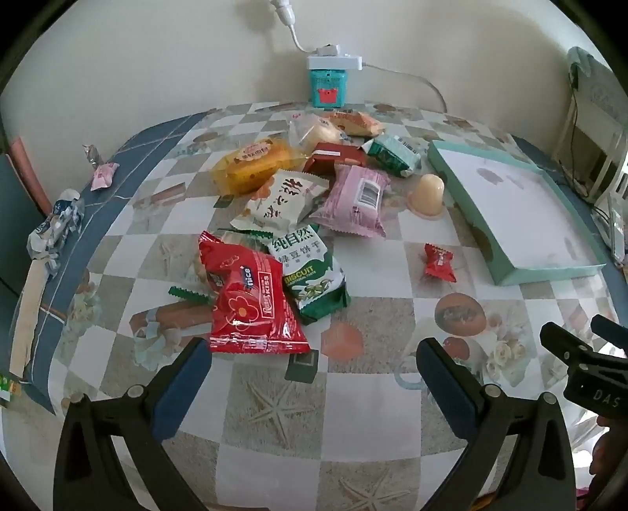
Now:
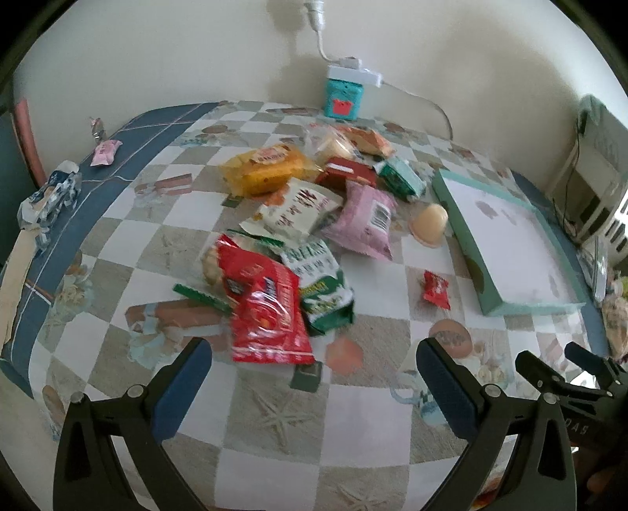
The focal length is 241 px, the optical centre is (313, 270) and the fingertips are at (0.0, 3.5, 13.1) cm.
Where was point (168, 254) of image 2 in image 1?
[165, 261]
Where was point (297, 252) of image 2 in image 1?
[283, 240]
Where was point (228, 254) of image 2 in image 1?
[208, 249]
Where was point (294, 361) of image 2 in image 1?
[284, 350]
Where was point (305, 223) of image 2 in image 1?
[293, 212]
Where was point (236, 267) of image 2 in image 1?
[216, 260]
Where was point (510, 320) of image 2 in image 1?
[526, 288]
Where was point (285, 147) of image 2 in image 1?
[268, 142]
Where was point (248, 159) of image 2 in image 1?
[233, 158]
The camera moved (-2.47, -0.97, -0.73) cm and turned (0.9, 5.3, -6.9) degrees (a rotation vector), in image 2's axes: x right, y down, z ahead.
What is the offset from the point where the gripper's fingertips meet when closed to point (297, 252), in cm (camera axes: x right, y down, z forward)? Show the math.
Match in image 1: (283, 240)
Lens distortion: small
Corrected for the turn = (283, 240) rotated by (-0.9, -5.3, 6.9) degrees = (264, 239)
Disparity in x = 264 - 297 = -33 px
Pixels from centre = 264 - 313 = -49 px
Depth = (focal length * move right - pixels from centre * move ahead) / disparity = (241 * (-2.47) - (-49) * (-0.73)) / (-33) = (-595.27 - 35.77) / (-33) = -631.04 / (-33) = 19.1 cm
Right of the camera = (x - centre x) * depth / focal length = (297 - 313) * 19.1 / 241 = -1.3 cm
Down from the camera = (y - centre y) * depth / focal length = (252 - 270) * 19.1 / 241 = -1.4 cm
From the fingertips = (right, down, depth) - fingertips = (-1.3, -1.4, 19.1) - (0.0, 3.5, 13.1) = (-1.3, -4.9, 6.0) cm
Would the fingertips close on that exact spot? no
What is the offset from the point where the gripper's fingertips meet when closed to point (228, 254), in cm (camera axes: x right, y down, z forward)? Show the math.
Match in image 1: (208, 249)
Lens distortion: too large to triangulate
Depth ~ 15.0 cm
Right of the camera ~ -5.5 cm
Down from the camera ~ -1.0 cm
From the fingertips = (right, down, depth) - fingertips = (-5.5, -1.0, 15.0) - (0.0, 3.5, 13.1) = (-5.5, -4.5, 1.9) cm
Would the fingertips close on that exact spot? no
